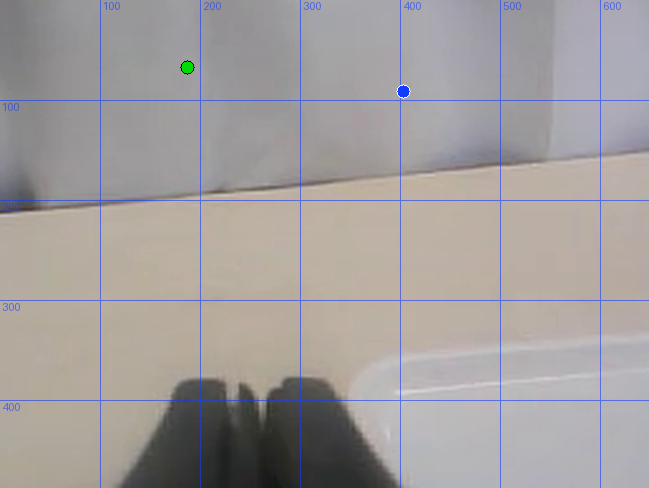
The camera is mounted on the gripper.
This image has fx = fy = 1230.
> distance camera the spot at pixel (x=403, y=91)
Roughly 72.3 cm.
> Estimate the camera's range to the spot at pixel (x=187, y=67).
Roughly 70.1 cm.
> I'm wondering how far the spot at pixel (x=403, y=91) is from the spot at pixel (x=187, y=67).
Roughly 12.7 cm.
